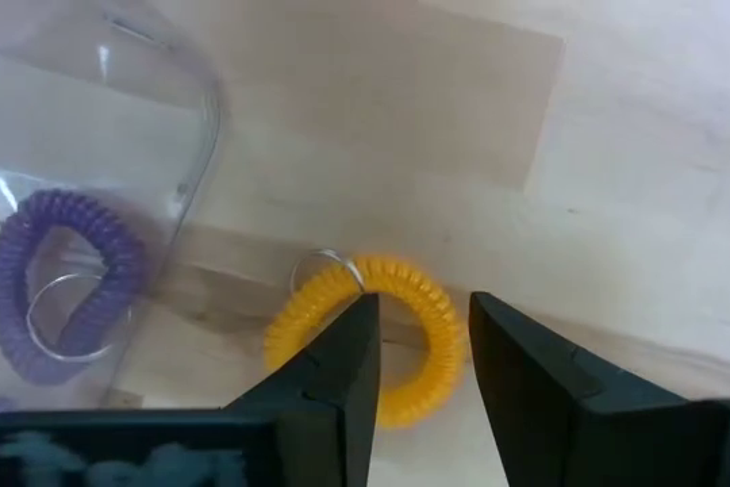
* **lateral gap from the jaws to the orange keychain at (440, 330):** Right by 3 mm.
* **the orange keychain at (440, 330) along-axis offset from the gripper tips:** 12 mm.
